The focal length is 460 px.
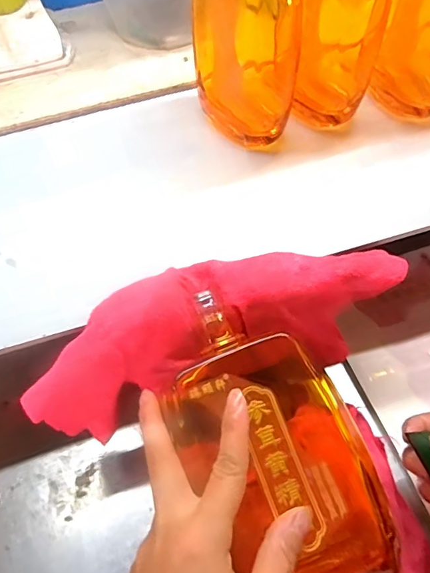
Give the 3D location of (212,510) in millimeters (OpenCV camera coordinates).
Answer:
(-2, 114, 239)

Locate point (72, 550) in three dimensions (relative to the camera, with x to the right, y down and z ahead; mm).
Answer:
(-109, 200, 349)

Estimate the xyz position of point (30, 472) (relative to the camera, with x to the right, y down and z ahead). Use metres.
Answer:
(-0.157, 0.158, 0.386)

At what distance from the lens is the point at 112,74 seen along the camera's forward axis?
0.474 m

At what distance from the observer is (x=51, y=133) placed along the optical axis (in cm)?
43.8

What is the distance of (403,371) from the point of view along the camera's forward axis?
1.381 ft

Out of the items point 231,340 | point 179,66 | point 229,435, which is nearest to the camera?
point 229,435

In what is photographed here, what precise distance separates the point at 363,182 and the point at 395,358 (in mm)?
163

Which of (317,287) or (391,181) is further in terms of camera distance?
(391,181)

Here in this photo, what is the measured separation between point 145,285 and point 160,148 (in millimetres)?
188

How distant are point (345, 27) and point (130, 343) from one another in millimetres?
317

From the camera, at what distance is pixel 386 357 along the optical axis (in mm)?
427

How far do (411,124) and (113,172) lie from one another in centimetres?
28.8

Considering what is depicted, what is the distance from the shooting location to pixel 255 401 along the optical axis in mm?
282

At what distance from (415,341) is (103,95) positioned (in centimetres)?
39.1

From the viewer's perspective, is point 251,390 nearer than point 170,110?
Yes

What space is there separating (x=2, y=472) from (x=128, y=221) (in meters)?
0.245

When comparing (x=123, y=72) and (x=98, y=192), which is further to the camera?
(x=123, y=72)

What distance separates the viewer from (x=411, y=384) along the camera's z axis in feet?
1.366

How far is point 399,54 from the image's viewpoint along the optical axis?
1.377 ft

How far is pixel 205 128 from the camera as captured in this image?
0.436 metres

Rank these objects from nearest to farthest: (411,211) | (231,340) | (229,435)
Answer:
(229,435) → (231,340) → (411,211)

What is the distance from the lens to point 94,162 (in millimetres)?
429
